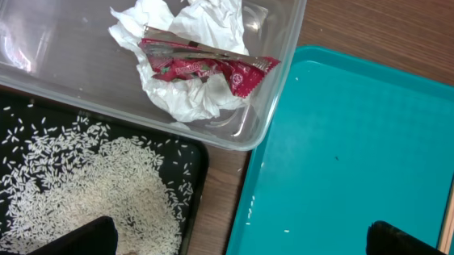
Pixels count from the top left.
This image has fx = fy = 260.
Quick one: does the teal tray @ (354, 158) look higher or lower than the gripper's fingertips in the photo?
The teal tray @ (354, 158) is higher in the photo.
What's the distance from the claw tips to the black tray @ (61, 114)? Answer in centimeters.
29.2 cm, roughly.
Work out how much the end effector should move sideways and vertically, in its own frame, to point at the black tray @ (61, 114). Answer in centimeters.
Go 20.5 cm left and 3.2 cm down.
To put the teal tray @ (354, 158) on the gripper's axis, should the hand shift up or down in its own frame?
Move down.
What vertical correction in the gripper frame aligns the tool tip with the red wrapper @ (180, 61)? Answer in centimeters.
Shift 2.7 cm up.
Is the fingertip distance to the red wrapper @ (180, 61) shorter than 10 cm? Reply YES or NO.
NO
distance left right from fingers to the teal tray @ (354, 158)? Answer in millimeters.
Around 141 mm right.
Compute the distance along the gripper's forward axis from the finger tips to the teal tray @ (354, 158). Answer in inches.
8.6 in forward.
